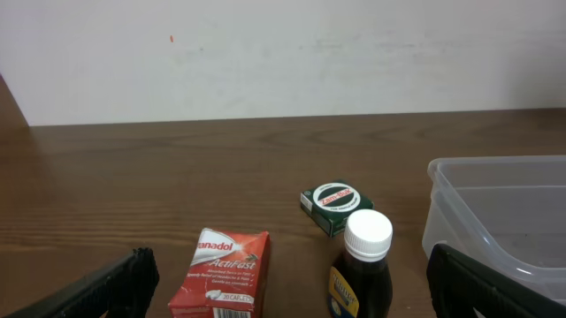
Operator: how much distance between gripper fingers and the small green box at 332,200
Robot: 10.1 inches
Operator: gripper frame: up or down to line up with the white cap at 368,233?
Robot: down
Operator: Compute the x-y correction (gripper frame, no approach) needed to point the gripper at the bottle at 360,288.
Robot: right 2.1 inches, then down 3.7 inches
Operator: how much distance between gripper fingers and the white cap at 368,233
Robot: 4.0 inches
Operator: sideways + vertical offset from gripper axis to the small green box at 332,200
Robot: right 2.2 inches, then down 4.8 inches
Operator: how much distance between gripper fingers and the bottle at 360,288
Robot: 5.0 inches
